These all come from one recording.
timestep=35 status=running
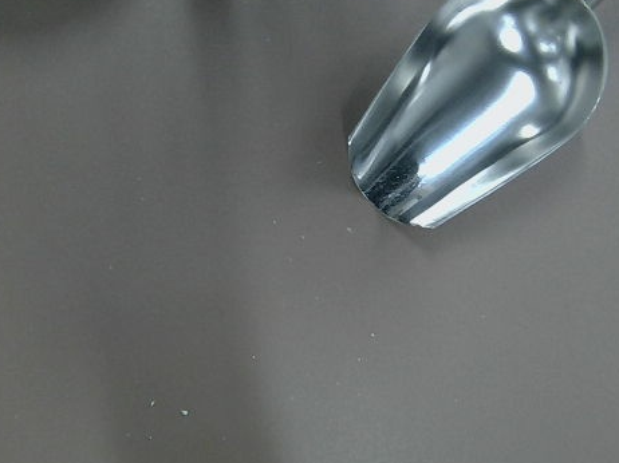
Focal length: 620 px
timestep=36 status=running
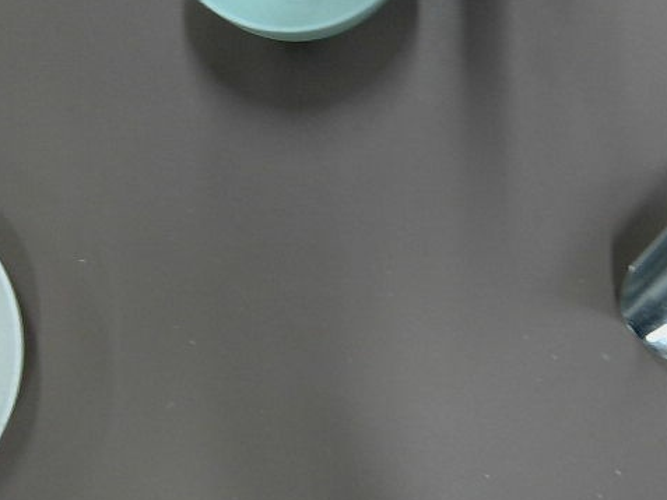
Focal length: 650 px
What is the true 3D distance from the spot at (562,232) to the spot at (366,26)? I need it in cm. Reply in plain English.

The distance from the spot at (562,232) to the spot at (366,26) is 16.1 cm.

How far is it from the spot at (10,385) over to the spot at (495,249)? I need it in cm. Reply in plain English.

From the spot at (10,385) to the spot at (495,249) it is 28.8 cm.

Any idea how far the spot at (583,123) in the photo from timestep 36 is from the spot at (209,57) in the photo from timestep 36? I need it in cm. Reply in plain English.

The real-world distance between the spot at (583,123) in the photo from timestep 36 and the spot at (209,57) in the photo from timestep 36 is approximately 21.6 cm.

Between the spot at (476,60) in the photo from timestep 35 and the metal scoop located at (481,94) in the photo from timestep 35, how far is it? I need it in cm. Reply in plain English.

distance from the metal scoop located at (481,94) in the photo from timestep 35 to the spot at (476,60) in the photo from timestep 35 is roughly 1.8 cm

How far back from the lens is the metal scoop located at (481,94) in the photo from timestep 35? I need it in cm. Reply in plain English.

Along the camera's viewing axis, the metal scoop located at (481,94) in the photo from timestep 35 is 33.5 cm out.

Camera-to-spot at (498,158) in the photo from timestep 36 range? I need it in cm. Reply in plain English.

Looking through the camera, the spot at (498,158) in the photo from timestep 36 is about 36.3 cm away.

